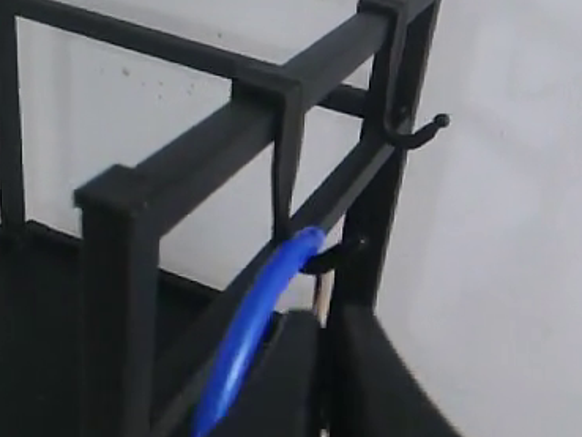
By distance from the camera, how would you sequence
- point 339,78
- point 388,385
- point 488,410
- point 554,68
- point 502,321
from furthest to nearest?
point 488,410
point 502,321
point 554,68
point 339,78
point 388,385

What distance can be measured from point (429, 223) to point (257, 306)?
23.9 cm

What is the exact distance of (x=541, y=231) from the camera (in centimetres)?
38.0

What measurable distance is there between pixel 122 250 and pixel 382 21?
0.141 meters

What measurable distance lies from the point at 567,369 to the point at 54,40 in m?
0.336

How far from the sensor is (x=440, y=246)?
40.9 cm

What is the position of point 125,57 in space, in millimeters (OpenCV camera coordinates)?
(-91, -89, 432)

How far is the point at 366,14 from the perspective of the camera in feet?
0.810

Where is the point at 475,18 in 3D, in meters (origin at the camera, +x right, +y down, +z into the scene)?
(0.083, -0.091, 0.342)

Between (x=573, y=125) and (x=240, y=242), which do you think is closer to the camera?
(x=573, y=125)

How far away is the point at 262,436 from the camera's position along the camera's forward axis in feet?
0.271

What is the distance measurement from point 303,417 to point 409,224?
1.085ft

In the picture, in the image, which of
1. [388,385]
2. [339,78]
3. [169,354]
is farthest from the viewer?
[339,78]

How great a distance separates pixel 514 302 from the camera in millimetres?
407

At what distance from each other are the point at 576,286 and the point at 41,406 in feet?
0.860

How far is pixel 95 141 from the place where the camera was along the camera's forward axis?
47.0 centimetres

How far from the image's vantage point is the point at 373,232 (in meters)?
0.365

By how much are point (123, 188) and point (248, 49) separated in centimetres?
27.3

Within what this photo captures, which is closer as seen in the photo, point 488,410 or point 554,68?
point 554,68

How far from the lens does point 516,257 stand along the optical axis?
1.291 ft

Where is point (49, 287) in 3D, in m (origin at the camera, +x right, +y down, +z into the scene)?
(-0.133, 0.038, 0.444)

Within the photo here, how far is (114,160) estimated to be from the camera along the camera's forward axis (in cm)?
47.1

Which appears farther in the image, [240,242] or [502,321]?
[240,242]
